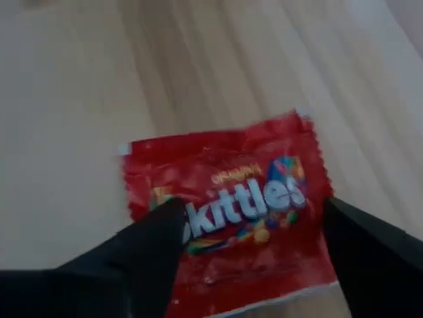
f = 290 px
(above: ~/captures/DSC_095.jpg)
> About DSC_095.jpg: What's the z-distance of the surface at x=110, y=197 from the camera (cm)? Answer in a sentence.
The estimated depth of the surface at x=110, y=197 from the camera is 12 centimetres.
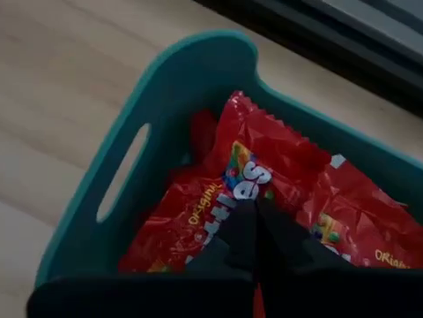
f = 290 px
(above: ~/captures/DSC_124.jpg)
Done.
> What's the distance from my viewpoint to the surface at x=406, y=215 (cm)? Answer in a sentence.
The depth of the surface at x=406, y=215 is 11 centimetres.
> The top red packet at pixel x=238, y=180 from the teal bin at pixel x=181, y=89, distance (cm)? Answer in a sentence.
As the crow flies, the top red packet at pixel x=238, y=180 to the teal bin at pixel x=181, y=89 is 4 centimetres.
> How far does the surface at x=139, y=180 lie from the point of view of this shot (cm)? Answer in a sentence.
The camera's distance to the surface at x=139, y=180 comes out to 11 centimetres.
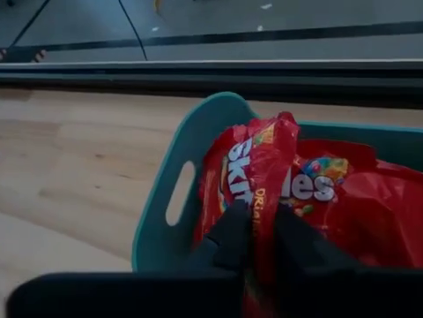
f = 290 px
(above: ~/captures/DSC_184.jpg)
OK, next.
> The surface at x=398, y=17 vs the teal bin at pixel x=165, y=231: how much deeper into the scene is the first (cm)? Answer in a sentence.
Relative to the teal bin at pixel x=165, y=231, the surface at x=398, y=17 is further back by 101 centimetres.
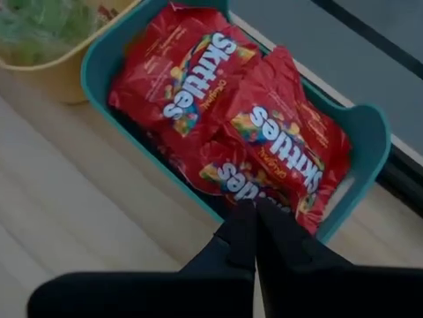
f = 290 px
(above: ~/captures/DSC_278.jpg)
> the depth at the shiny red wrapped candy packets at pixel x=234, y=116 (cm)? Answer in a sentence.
The depth of the shiny red wrapped candy packets at pixel x=234, y=116 is 14 centimetres.
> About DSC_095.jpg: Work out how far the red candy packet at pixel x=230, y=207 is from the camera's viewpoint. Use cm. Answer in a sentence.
The distance from the camera to the red candy packet at pixel x=230, y=207 is 10 centimetres.
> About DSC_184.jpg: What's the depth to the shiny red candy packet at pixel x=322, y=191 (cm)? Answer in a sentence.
Seen from the camera, the shiny red candy packet at pixel x=322, y=191 lies at a depth of 11 centimetres.
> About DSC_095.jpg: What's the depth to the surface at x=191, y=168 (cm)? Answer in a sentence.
The z-distance from the camera to the surface at x=191, y=168 is 11 centimetres.
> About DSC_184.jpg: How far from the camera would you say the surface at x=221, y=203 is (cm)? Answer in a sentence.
From where the picture was taken, the surface at x=221, y=203 is about 11 centimetres away.
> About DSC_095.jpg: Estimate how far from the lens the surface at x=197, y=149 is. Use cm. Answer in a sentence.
The scene depth at the surface at x=197, y=149 is 11 centimetres.
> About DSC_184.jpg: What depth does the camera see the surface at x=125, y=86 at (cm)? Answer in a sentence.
From the lens, the surface at x=125, y=86 is about 26 centimetres away.
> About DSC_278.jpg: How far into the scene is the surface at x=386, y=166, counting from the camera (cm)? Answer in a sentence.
The surface at x=386, y=166 appears at a camera distance of 19 centimetres.
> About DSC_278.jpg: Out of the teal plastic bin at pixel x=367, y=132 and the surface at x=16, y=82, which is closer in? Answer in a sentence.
Checking the teal plastic bin at pixel x=367, y=132 against the surface at x=16, y=82, the one with less depth is the teal plastic bin at pixel x=367, y=132.
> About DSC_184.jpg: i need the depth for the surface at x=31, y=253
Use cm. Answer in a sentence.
The surface at x=31, y=253 appears at a camera distance of 22 centimetres.
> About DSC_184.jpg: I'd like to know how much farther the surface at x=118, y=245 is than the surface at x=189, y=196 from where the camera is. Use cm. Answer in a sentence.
The surface at x=118, y=245 is farther from the camera than the surface at x=189, y=196 by 4 centimetres.
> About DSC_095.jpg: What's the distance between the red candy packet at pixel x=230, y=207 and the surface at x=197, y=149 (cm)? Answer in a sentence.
Going straight from the red candy packet at pixel x=230, y=207 to the surface at x=197, y=149 covers 3 centimetres.
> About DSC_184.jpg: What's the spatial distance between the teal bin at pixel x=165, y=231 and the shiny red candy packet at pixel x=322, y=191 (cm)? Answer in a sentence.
The actual distance between the teal bin at pixel x=165, y=231 and the shiny red candy packet at pixel x=322, y=191 is close to 7 centimetres.
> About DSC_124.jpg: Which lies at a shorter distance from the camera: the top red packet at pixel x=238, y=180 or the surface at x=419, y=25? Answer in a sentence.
Weighing the top red packet at pixel x=238, y=180 against the surface at x=419, y=25 for camera distance, the nearer is the top red packet at pixel x=238, y=180.
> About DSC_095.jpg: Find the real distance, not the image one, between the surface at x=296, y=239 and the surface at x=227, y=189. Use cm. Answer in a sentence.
The distance of the surface at x=296, y=239 from the surface at x=227, y=189 is about 3 centimetres.
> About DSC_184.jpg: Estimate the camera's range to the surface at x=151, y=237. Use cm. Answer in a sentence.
In camera coordinates, the surface at x=151, y=237 has a depth of 13 centimetres.
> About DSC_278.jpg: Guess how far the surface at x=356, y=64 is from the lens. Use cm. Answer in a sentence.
The range from the camera to the surface at x=356, y=64 is 119 centimetres.
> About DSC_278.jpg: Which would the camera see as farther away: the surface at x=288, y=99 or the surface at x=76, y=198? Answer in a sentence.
Seen from the camera, of the surface at x=288, y=99 and the surface at x=76, y=198 the further one is the surface at x=76, y=198.
